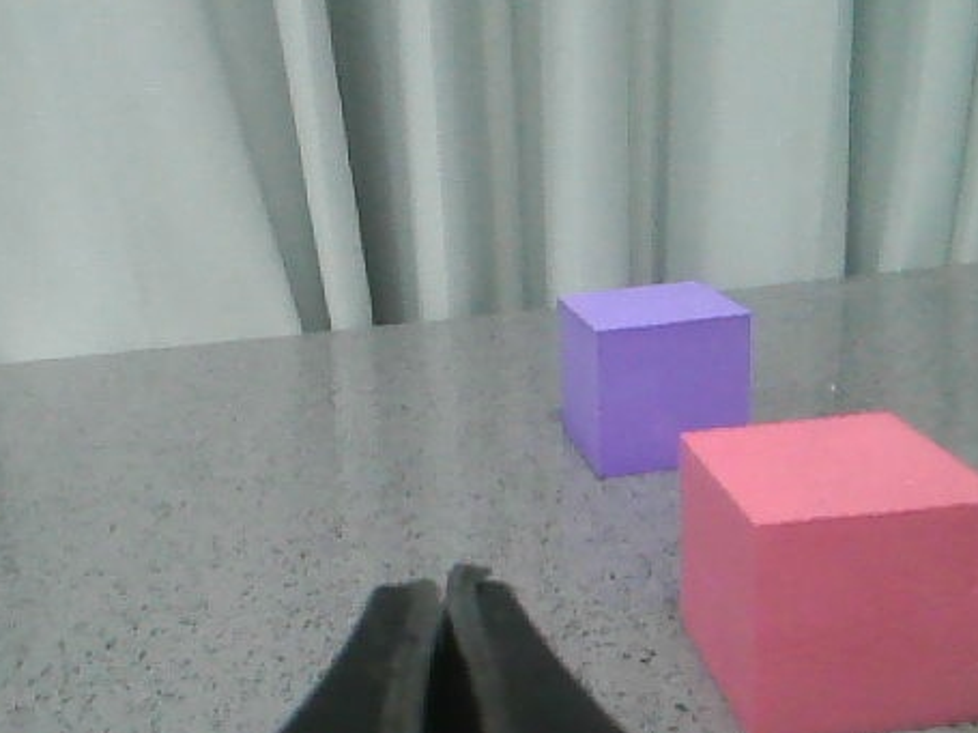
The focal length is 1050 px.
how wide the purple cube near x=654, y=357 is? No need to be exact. To grasp the purple cube near x=654, y=357, the gripper must open about 8 centimetres.
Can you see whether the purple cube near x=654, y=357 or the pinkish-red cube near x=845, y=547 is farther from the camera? Between the purple cube near x=654, y=357 and the pinkish-red cube near x=845, y=547, the one lying at greater depth is the purple cube.
